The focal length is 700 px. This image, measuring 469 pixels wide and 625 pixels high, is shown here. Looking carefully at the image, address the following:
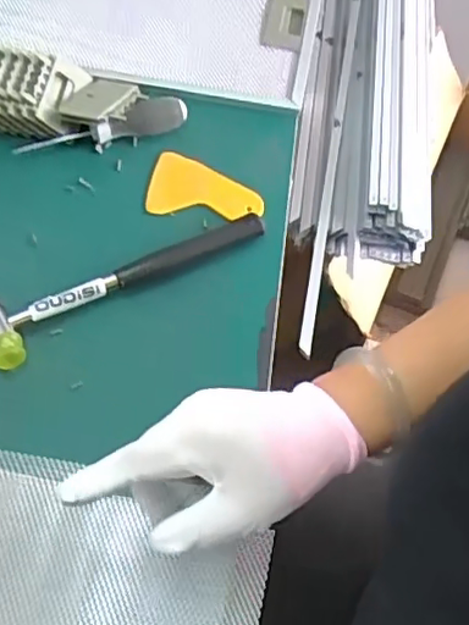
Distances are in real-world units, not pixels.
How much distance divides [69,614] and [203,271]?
0.943 feet

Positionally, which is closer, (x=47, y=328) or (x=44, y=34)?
(x=47, y=328)

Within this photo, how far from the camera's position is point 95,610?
16.55 inches

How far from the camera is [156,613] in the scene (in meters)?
0.425

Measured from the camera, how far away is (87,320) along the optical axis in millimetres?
555

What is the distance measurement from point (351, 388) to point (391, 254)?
0.442m

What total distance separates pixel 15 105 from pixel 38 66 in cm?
5.7

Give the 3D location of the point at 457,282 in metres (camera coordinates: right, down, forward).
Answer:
(0.417, -0.054, 1.319)

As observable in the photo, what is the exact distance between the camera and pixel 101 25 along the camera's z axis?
98.1 centimetres

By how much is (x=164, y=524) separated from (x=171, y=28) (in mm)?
768

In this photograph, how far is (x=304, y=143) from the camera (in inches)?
36.30

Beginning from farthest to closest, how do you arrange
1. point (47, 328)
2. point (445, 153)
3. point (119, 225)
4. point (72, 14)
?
point (445, 153)
point (72, 14)
point (119, 225)
point (47, 328)

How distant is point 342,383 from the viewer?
0.426m

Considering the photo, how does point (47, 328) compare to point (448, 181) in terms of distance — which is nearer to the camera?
point (47, 328)

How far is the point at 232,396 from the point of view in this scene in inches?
16.59

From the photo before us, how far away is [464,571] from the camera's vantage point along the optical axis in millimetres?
268

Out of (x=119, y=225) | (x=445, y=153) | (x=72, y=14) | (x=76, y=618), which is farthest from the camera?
(x=445, y=153)

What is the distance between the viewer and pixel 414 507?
0.314 metres

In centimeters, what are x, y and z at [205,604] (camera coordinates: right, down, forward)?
(-1.8, 18.6, 43.0)

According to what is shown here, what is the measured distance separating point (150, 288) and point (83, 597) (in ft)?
0.806

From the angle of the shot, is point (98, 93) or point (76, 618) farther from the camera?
point (98, 93)

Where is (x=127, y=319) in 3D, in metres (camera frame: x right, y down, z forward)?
(-0.087, 0.006, 0.569)

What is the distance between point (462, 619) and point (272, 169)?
478mm
